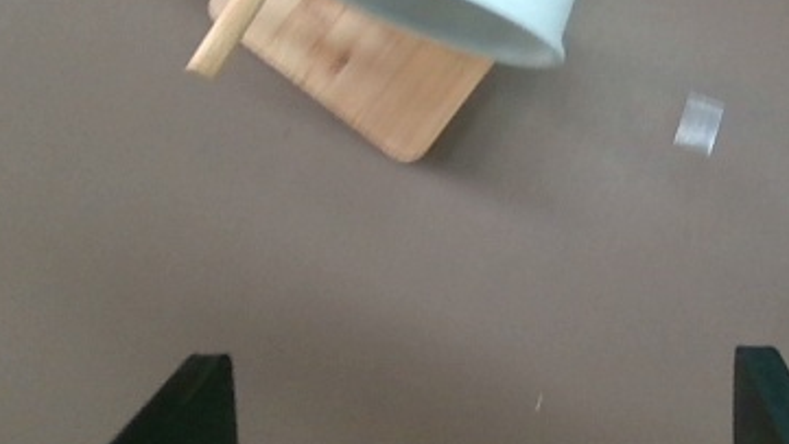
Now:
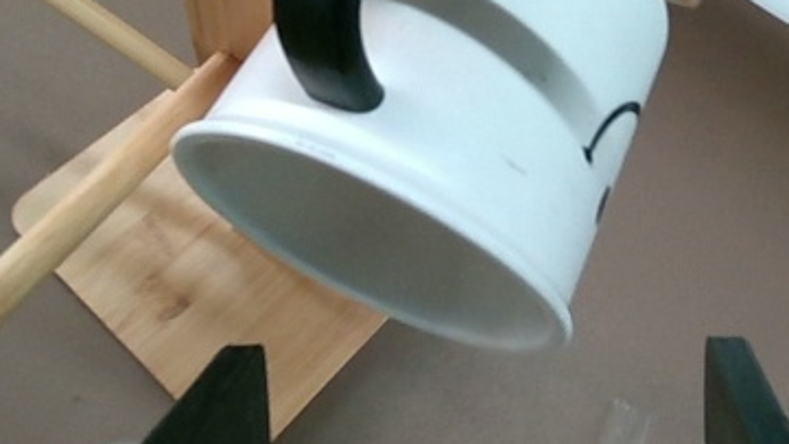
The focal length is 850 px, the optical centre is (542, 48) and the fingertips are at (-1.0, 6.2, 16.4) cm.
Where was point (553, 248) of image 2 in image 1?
out of view
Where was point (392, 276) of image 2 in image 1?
[457, 28]
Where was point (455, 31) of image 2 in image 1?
out of view
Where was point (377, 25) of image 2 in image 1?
out of view
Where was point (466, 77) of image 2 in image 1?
out of view
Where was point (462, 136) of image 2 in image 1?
out of view
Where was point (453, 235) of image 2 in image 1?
out of view
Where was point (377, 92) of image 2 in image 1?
out of view
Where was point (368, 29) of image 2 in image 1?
out of view
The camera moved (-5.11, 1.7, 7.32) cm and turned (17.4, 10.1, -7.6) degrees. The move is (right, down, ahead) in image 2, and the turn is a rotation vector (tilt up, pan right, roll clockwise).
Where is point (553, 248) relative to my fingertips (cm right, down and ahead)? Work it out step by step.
Match in image 1: out of view, so can't triangulate
Estimated depth ≈ 16.4 cm
Right of the camera = (x − centre x) × depth ÷ focal length = (553 − 542) × 16.4 ÷ 850 = 0.2 cm
Down from the camera = (y − centre y) × depth ÷ focal length = (248 − 48) × 16.4 ÷ 850 = 3.9 cm
From the fingertips = (right, down, depth) − fingertips = (0.2, 3.9, 16.4) − (-1.0, 6.2, 16.4) = (1.2, -2.3, 0.0) cm
Between the fingers? no
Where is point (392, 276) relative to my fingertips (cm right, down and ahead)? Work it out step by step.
Match in image 1: (457, 28)
Lens distortion: small
Without the rotation = (457, 28) rotated by (-17.4, -10.1, 7.6) degrees = (280, 274)
Disparity in x = 280 − 392 = -112 px
Pixels from centre = 280 − 542 = -262 px
Depth = (focal length × move right − pixels from centre × move ahead) ÷ disparity = (850 × (-5.11) − (-262) × 7.32) ÷ (-112) = (-4343.5 − (-1917.84)) ÷ (-112) = -2425.66 ÷ (-112) = 21.7 cm
Right of the camera = (x − centre x) × depth ÷ focal length = (392 − 542) × 21.7 ÷ 850 = -3.8 cm
Down from the camera = (y − centre y) × depth ÷ focal length = (276 − 48) × 21.7 ÷ 850 = 5.8 cm
From the fingertips = (right, down, depth) − fingertips = (-3.8, 5.8, 21.7) − (-1.0, 6.2, 16.4) = (-2.8, -0.4, 5.3) cm
Between the fingers? no
